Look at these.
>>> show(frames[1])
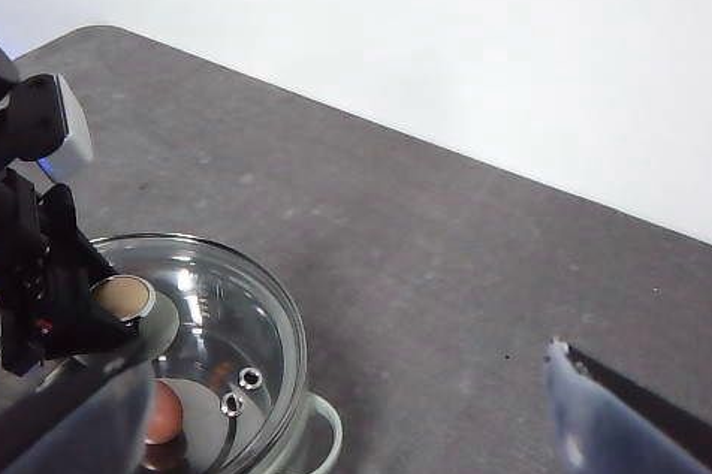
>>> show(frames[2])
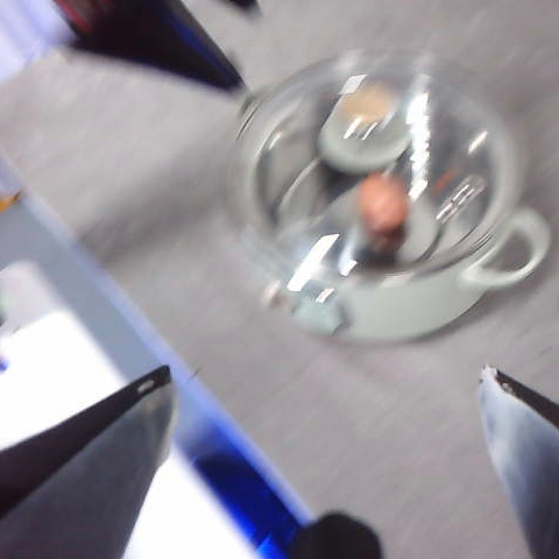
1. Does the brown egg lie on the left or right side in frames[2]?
right
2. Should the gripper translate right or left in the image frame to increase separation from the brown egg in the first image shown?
right
